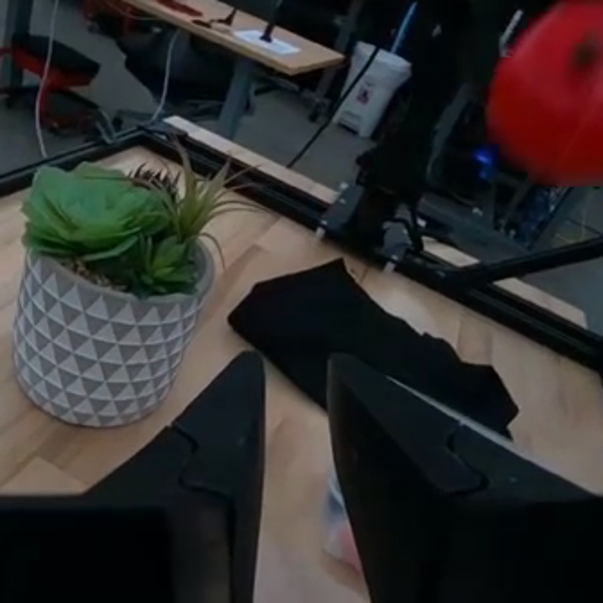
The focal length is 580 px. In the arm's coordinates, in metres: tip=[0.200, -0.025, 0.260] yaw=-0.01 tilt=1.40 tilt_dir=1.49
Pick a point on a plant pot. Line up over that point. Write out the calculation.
Plant pot: at (103, 340)
Spot straight below the gripper: below the image
Gap right in the image ≈ -0.036 m
Gap up in the image ≈ 0.227 m
Image right, in the arm's axes = (cos(yaw), sin(yaw)) = (cos(-0.01), sin(-0.01)) = (1.000, -0.010)
Image up, in the arm's axes = (-sin(yaw), cos(yaw)) = (0.010, 1.000)
Move = gap right · image right + gap up · image up = -0.036 · (1.000, -0.010) + 0.227 · (0.010, 1.000) = (-0.034, 0.227) m
New position = tip + move = (0.200, -0.025) + (-0.034, 0.227) = (0.166, 0.202) m
Distance to move = √((-0.034)² + 0.227²) = 0.230 m
Lined up before the move (within 0.02 m)? 0.230 ≥ 0.02, so no
